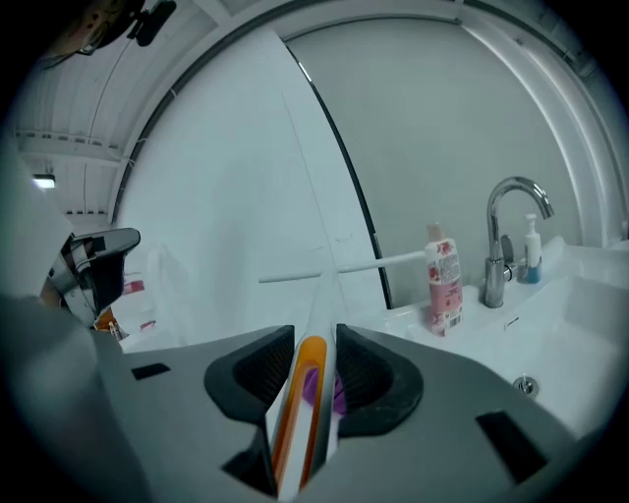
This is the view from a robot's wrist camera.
Quick one: depth of pixel (412, 177) (millimeters)? The depth is 411 mm.
which is deeper pixel (209, 273) or pixel (363, 234) Pixel (209, 273) is further.
How do pixel (208, 208) and pixel (257, 163) compare, which is closer to the camera? That would be pixel (257, 163).
Pixel (209, 190) is how far from the camera (millimeters)? Maybe 452 mm.
What's the z-distance of pixel (266, 266) from the camera (millimeters)? It's about 404 mm away.
Say how far pixel (209, 273) is from pixel (363, 234). [millimeters] About 537 mm, straight-line.
